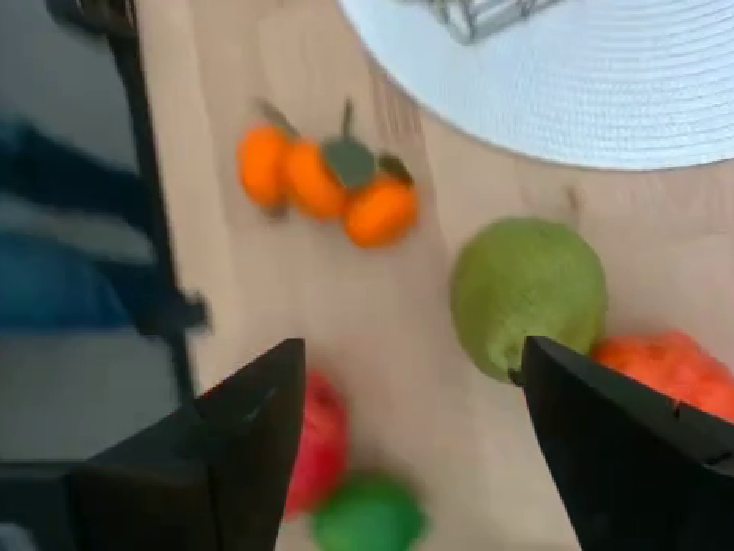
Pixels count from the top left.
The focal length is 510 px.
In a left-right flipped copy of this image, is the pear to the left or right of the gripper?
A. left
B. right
A
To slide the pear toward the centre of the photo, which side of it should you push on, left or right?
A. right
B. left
A
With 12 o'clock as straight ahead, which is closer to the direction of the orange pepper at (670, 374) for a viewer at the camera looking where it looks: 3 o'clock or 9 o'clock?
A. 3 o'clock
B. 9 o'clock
A
